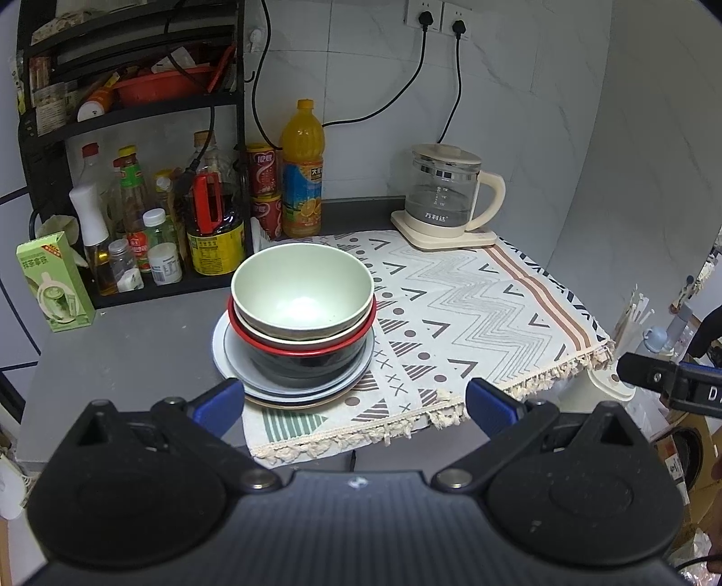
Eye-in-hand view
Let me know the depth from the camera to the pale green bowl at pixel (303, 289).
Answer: 0.419 meters
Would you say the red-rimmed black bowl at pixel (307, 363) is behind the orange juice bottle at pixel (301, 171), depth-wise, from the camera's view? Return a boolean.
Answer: false
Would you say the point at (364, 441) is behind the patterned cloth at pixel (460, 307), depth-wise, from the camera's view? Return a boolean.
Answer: false
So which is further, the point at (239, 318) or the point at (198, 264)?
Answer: the point at (198, 264)
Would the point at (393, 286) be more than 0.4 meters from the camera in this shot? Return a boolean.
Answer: true
